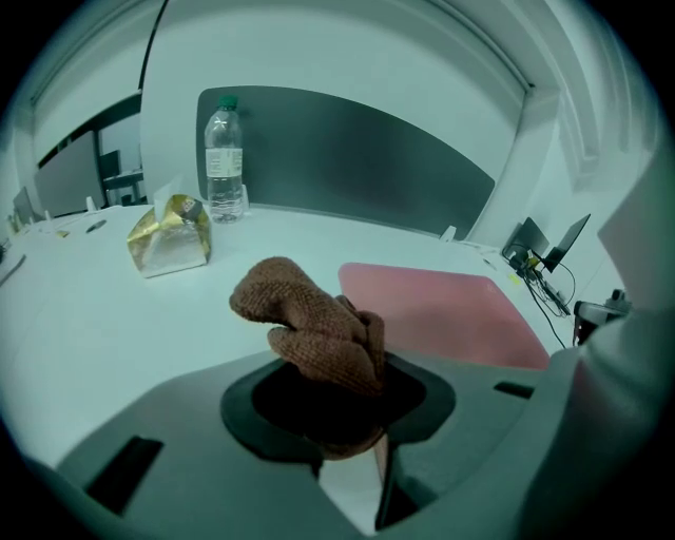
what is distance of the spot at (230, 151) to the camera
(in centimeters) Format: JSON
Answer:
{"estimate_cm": 19.1}
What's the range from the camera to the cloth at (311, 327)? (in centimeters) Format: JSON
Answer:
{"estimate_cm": 7.1}
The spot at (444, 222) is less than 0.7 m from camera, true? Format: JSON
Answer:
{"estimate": true}
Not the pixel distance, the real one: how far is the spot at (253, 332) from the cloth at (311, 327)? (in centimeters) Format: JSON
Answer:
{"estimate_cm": 9.3}
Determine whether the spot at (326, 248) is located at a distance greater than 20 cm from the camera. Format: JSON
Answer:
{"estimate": true}
